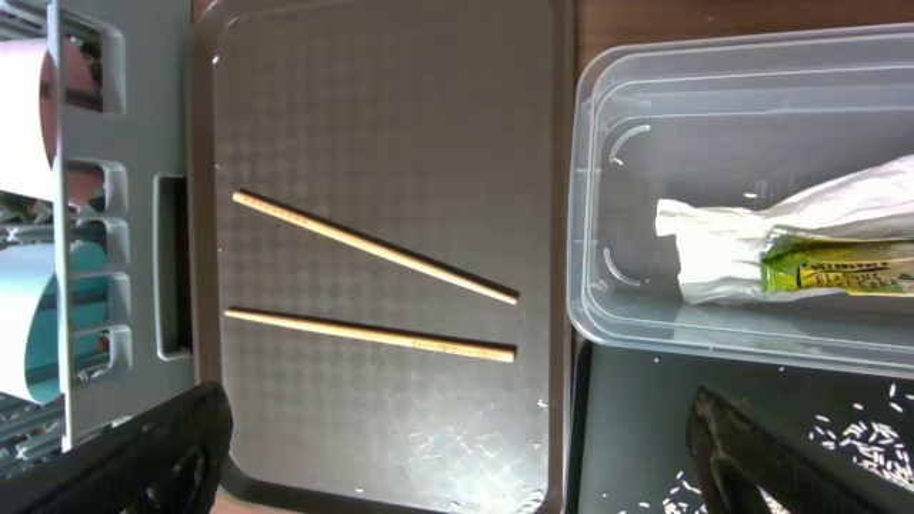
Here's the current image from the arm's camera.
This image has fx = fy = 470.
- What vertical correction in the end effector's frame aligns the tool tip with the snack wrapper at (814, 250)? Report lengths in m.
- down 0.028m
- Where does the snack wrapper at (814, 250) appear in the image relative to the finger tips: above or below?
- above
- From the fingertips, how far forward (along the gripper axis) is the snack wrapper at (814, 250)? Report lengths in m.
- about 0.153m
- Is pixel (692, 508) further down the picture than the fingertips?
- yes
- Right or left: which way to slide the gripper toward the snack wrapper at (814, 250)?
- right
